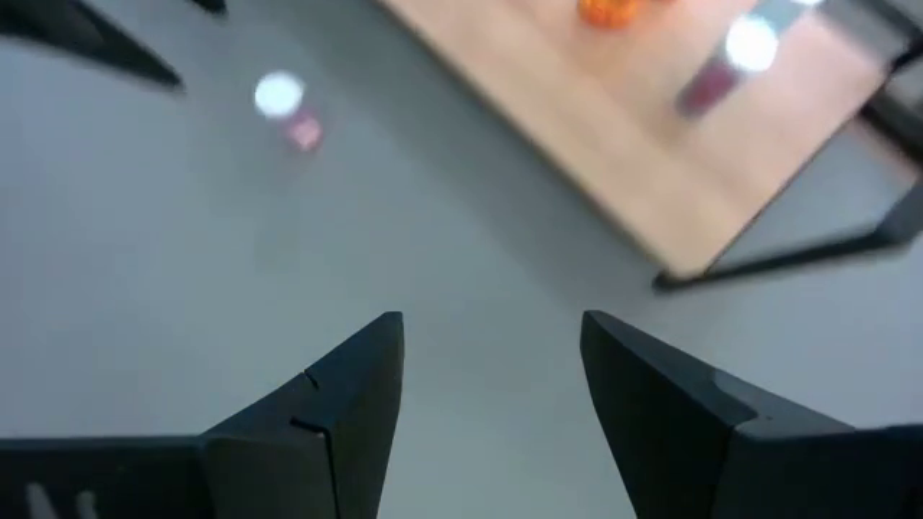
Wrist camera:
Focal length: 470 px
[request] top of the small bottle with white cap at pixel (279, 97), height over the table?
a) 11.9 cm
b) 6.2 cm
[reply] b)
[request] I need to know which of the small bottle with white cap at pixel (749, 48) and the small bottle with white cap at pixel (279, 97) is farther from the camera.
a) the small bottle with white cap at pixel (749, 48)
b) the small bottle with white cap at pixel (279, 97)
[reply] b)
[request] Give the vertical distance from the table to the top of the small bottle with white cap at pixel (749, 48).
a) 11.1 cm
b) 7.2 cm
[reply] a)
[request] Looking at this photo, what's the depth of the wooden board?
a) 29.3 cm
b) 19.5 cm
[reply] a)
